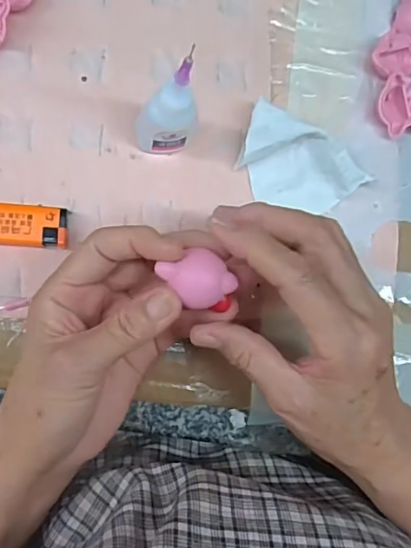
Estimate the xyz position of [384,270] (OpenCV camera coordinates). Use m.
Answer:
(0.116, -0.001, 0.341)

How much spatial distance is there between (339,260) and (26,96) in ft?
0.68

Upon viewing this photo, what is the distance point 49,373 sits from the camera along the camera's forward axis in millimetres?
232

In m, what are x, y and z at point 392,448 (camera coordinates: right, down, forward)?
(0.092, 0.087, 0.254)

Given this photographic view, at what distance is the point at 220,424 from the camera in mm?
320

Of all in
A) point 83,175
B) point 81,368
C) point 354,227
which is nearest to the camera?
point 81,368

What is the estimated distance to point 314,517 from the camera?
0.25 metres

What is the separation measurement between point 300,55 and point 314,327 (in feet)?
0.65

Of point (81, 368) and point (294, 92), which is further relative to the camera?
point (294, 92)

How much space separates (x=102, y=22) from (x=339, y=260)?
0.21m

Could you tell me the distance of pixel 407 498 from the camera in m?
0.26

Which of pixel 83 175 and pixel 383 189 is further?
pixel 383 189

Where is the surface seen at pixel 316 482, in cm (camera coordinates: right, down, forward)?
(6.9, 13.0, 31.5)

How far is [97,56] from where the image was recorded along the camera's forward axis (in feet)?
1.04

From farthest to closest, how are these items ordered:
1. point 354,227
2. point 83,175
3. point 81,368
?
point 354,227
point 83,175
point 81,368

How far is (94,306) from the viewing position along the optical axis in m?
0.26

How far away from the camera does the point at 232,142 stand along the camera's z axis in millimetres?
330

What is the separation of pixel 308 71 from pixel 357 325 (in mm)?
190

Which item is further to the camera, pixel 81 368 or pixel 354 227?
pixel 354 227

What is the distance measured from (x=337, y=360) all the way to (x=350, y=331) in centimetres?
1.4

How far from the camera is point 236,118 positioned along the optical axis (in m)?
0.33

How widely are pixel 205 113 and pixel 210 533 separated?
0.24 m

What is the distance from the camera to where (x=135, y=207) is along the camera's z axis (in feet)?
1.02
